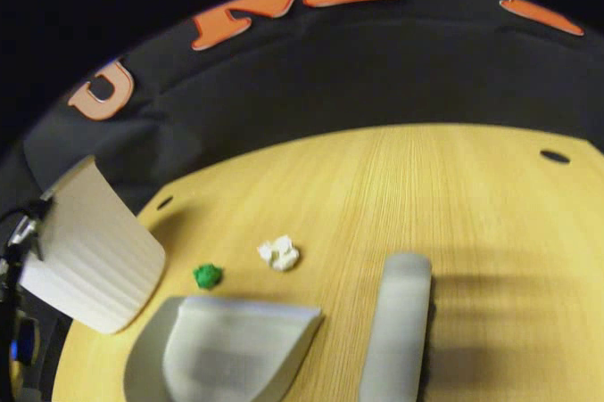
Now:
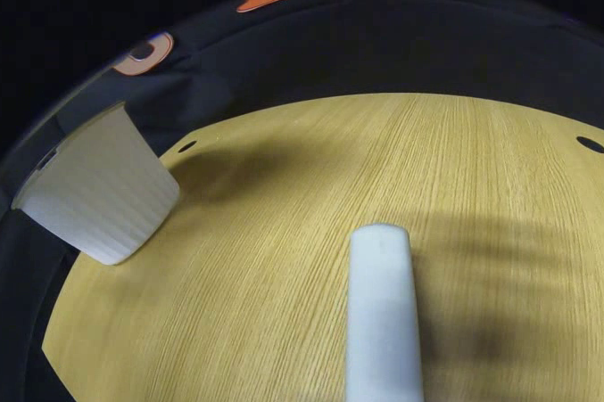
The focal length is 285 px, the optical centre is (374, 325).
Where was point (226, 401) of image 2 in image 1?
[359, 241]
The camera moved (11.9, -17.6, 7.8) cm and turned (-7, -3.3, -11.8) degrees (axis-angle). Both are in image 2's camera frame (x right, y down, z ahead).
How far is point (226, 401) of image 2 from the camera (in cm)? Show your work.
Same point in image 1: (359, 241)
Lens distortion: too large to triangulate
Estimated depth ≈ 16.4 cm
